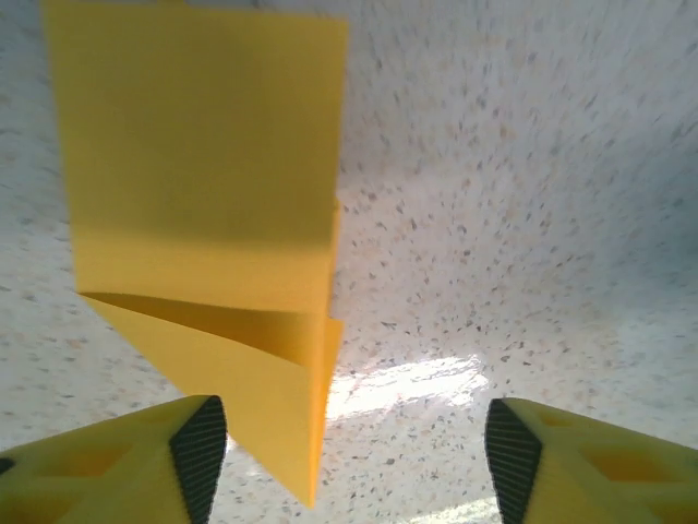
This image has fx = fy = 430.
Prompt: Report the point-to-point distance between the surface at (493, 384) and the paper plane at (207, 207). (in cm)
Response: 14.8 cm

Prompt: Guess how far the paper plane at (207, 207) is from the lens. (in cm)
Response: 15.3 cm

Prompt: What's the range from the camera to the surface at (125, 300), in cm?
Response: 15.8 cm

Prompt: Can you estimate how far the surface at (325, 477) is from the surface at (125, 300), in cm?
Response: 11.4 cm

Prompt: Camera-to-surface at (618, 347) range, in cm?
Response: 20.8 cm

